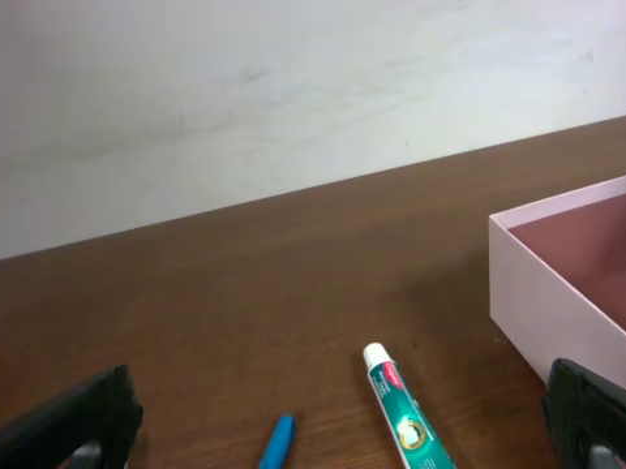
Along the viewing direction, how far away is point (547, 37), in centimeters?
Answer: 53.2 cm
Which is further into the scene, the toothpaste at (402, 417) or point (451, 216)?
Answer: Point (451, 216)
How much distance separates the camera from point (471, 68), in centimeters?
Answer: 54.6 cm
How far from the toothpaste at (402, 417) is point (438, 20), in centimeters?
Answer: 47.4 cm
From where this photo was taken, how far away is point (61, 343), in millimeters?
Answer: 430 mm
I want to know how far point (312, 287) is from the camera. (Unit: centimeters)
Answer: 41.4 cm
